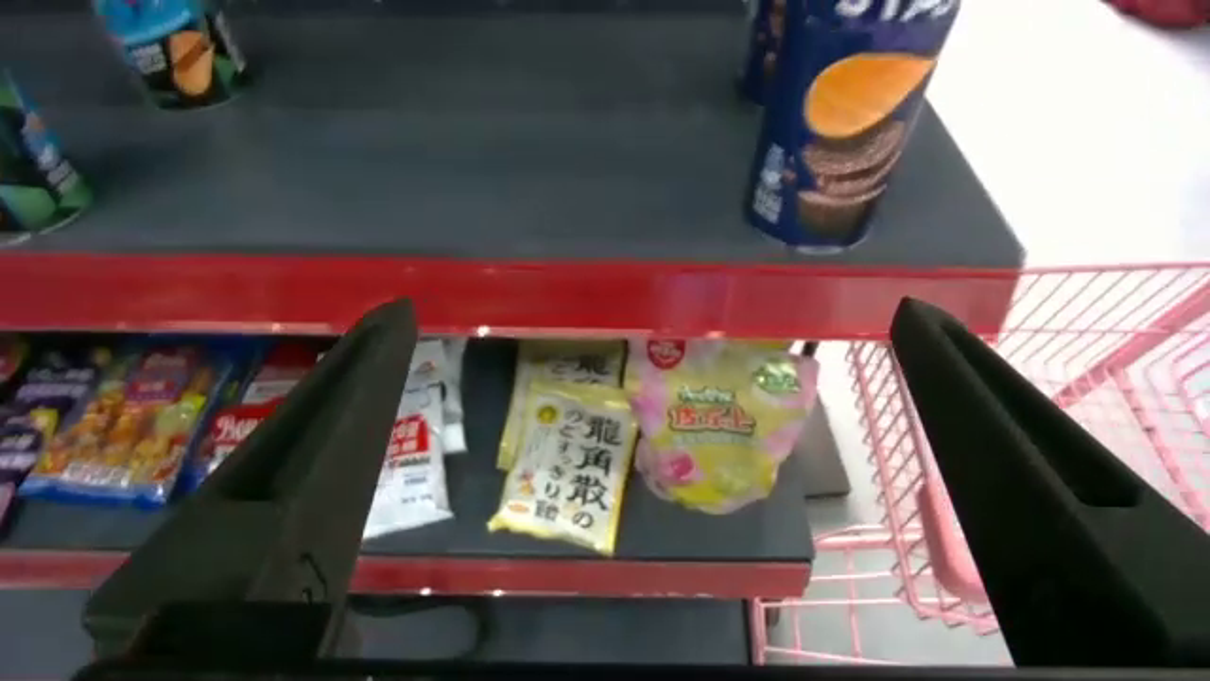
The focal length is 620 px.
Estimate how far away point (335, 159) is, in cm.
36.5
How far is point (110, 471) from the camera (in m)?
0.67
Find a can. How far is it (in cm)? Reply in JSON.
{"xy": [859, 53], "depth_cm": 23.6}
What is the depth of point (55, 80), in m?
0.44
